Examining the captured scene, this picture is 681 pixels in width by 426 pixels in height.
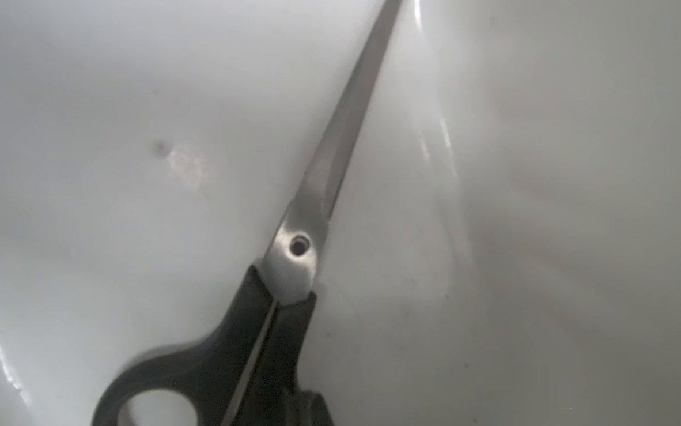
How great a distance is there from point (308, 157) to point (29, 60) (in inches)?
2.61

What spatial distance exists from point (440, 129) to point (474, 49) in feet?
0.056

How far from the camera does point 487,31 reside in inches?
3.25

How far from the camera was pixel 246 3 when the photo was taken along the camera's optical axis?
0.084 meters

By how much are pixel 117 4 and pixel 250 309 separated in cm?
7.1

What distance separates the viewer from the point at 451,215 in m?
0.094

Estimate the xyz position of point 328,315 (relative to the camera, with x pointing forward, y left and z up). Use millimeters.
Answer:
(94, 4, -22)

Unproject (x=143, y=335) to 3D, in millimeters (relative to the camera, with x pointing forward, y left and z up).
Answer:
(90, 48, -28)

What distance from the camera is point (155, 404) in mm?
92

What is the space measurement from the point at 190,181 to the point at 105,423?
0.057 metres

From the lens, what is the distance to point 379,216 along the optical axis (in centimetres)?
9.3

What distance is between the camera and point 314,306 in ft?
0.303

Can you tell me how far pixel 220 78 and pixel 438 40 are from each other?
50 millimetres

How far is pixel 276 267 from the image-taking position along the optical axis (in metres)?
0.089

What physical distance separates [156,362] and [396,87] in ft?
0.270

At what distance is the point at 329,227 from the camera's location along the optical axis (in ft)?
0.304

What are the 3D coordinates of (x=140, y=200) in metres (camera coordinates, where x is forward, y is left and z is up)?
(0.087, 0.048, 0.003)

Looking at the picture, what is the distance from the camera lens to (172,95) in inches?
3.31
